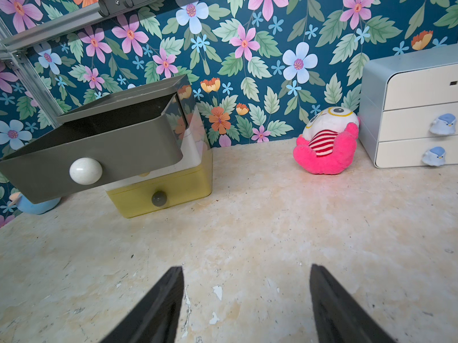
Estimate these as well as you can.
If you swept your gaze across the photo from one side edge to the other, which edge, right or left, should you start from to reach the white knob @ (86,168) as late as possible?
Right

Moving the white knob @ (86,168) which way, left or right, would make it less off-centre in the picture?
Right

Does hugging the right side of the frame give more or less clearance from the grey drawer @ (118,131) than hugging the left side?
More

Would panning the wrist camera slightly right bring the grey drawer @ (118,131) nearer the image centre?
No

